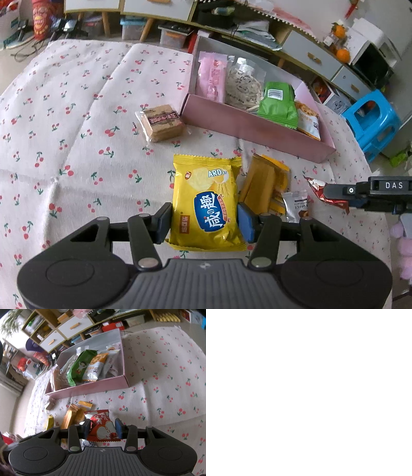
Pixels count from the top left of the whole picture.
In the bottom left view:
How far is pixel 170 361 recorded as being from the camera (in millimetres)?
169

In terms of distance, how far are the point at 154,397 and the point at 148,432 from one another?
0.357 ft

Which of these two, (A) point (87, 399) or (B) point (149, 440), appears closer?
(B) point (149, 440)

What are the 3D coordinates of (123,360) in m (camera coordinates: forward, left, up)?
(0.176, -0.041, 0.072)

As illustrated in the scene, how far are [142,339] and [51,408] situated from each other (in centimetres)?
36.9

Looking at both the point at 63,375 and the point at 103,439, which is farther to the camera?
the point at 63,375

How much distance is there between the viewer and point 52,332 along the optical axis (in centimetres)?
80.5

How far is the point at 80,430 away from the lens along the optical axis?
91 millimetres

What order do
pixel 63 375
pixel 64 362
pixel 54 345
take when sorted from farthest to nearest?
pixel 54 345 > pixel 64 362 > pixel 63 375

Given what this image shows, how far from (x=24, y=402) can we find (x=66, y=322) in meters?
1.740

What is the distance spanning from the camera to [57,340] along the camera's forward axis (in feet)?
3.040

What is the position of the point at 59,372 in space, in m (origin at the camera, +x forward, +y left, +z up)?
(0.272, 0.138, 0.079)

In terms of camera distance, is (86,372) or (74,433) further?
(86,372)

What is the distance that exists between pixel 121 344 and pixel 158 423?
0.606 feet

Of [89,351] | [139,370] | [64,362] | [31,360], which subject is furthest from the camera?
[31,360]

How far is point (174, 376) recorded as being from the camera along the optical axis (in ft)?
0.507

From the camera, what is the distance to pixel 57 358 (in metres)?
1.114

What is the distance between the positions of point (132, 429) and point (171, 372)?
6.34 inches

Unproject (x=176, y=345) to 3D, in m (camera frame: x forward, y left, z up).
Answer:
(0.169, -0.193, 0.138)

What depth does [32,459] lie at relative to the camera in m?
0.036

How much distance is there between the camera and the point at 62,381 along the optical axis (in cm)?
27.6

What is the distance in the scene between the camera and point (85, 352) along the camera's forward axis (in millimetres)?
222

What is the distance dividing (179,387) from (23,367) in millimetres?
1988
